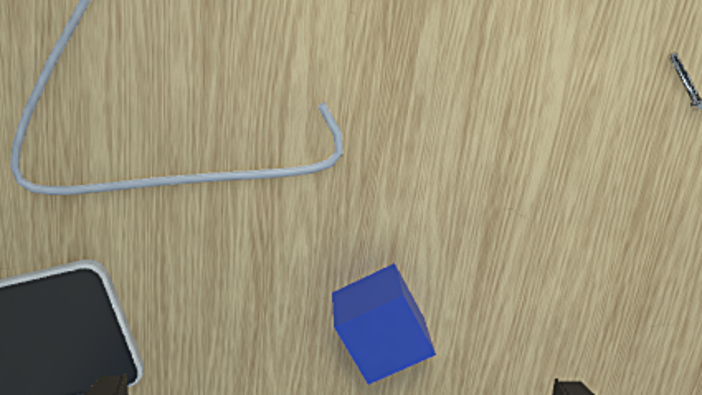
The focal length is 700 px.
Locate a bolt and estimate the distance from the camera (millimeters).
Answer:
[687, 83], 337 millimeters

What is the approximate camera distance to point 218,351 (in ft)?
1.231

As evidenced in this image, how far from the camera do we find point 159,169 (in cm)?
34.0

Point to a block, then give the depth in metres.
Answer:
[380,324], 0.333 metres

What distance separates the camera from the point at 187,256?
0.356m

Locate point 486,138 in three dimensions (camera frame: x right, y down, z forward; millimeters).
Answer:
(65, -28, 345)

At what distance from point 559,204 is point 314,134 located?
0.127 meters

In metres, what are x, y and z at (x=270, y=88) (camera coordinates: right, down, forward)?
(-0.038, -0.051, 0.330)

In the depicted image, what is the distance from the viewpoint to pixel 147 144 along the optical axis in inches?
13.21

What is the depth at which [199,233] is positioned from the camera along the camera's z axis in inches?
13.86

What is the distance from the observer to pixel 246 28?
0.321 meters

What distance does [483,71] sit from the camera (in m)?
0.334

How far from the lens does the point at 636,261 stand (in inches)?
14.60

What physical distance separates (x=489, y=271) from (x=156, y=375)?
0.624ft
